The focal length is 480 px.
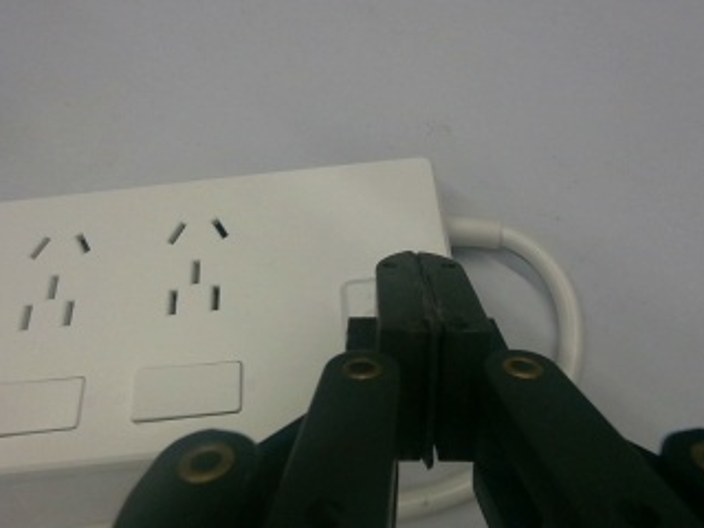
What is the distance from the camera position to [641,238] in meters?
0.165

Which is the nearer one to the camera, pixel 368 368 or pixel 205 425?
pixel 368 368

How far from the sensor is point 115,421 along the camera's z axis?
12.8 cm

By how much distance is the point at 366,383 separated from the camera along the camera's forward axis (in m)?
0.068

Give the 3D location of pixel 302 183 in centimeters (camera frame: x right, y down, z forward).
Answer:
(-1.6, -2.6, 15.7)

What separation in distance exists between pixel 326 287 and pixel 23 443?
3.52 inches

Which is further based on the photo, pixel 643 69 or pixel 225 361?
pixel 643 69

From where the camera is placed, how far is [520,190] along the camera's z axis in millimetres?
178

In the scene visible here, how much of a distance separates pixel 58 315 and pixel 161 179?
0.233ft

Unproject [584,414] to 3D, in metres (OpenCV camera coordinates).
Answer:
(0.030, 0.019, 0.060)

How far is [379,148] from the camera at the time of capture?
192 millimetres

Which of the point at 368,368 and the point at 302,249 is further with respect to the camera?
the point at 302,249

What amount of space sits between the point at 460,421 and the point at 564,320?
88mm

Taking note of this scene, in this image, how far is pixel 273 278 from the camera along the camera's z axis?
0.468ft

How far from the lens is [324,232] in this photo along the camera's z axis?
14.8 centimetres

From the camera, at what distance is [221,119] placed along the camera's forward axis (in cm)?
20.5

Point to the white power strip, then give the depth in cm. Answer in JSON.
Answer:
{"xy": [161, 331], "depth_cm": 13.8}

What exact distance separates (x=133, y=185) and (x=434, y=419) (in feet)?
0.534
